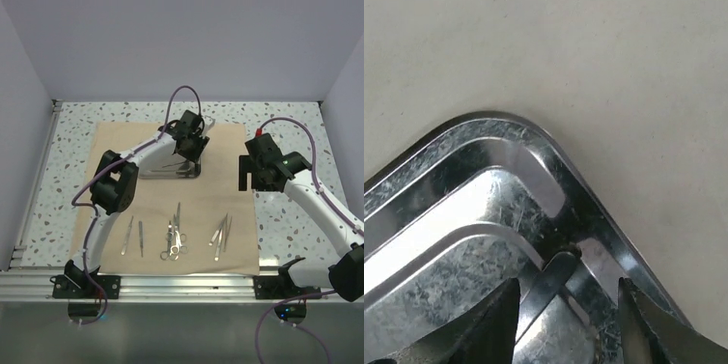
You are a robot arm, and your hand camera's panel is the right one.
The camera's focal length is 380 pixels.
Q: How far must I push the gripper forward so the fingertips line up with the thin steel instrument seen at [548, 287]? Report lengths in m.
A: Something like 0.007 m.
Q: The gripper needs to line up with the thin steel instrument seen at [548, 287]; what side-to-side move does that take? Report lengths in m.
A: 0.010 m to the left, approximately.
